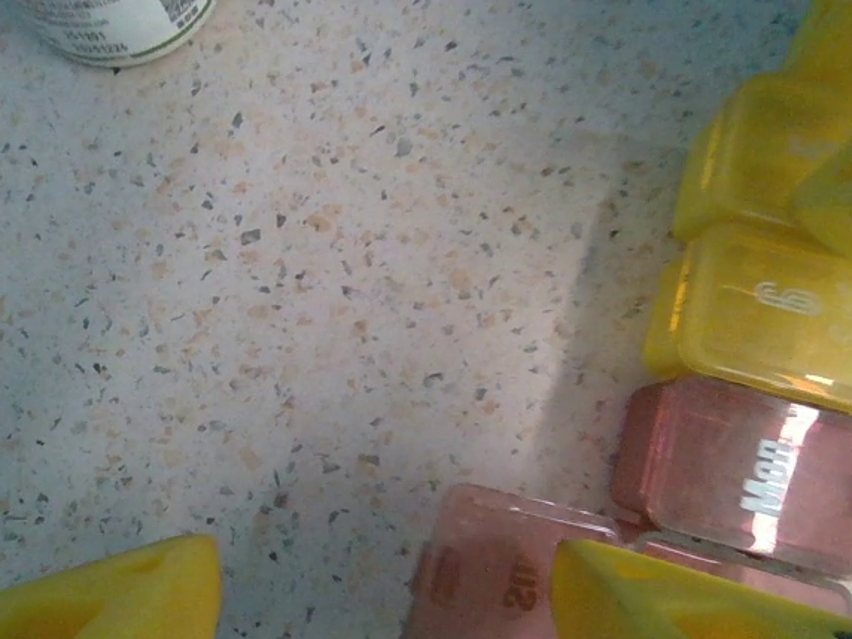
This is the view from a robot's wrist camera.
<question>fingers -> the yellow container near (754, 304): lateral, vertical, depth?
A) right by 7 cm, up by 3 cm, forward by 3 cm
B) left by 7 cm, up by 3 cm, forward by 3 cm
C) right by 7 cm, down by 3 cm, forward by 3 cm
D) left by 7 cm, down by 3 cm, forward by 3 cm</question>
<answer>A) right by 7 cm, up by 3 cm, forward by 3 cm</answer>
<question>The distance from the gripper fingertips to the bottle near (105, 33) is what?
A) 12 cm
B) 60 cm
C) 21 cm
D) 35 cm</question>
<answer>A) 12 cm</answer>
